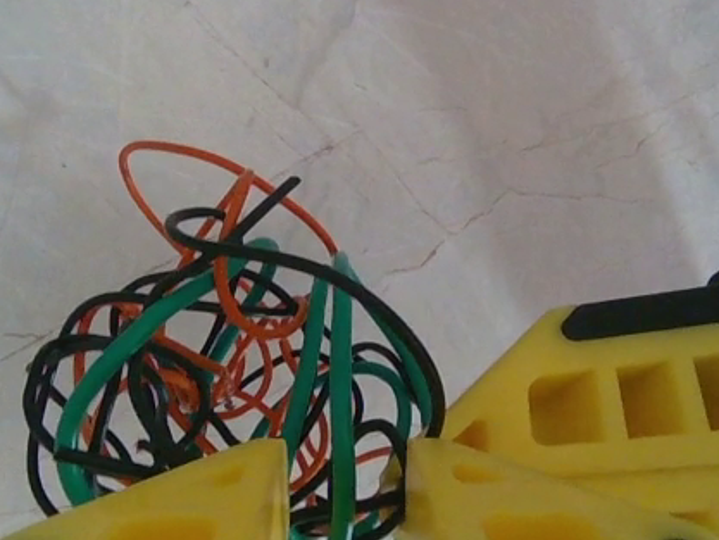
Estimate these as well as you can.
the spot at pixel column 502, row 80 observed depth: 24.8 cm
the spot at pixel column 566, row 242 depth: 27.5 cm
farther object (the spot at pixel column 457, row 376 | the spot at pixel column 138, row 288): The spot at pixel column 457, row 376
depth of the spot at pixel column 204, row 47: 17.6 cm
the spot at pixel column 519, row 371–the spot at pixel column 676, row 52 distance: 28.2 cm
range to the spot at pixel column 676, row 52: 32.5 cm
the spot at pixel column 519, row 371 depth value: 10.6 cm
